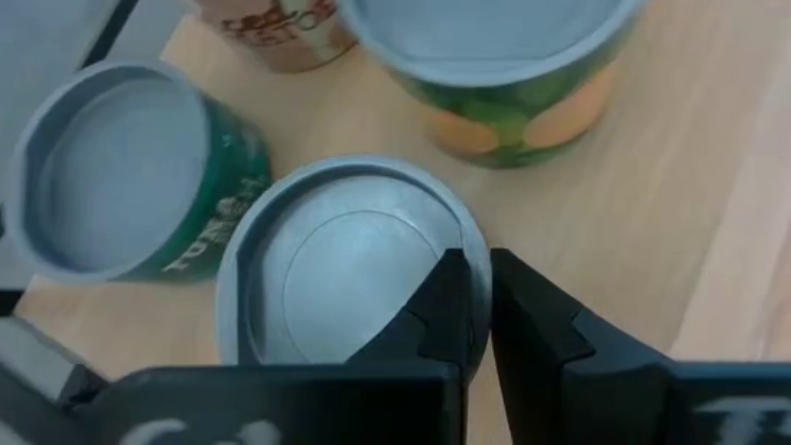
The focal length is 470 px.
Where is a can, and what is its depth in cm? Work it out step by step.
Pixel: (139, 176)
Edge pixels: (71, 281), (190, 86)
Size in pixels = √((190 - 71)² + (281 - 86)²) = 228 px
Real size ≈ 5.8 cm
Distance from the camera = focal length · real size / size in pixels = 470 · 5.8 / 228 = 12.0 cm
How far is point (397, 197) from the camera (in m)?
0.11
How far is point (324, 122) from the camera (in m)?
0.15
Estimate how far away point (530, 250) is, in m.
0.13
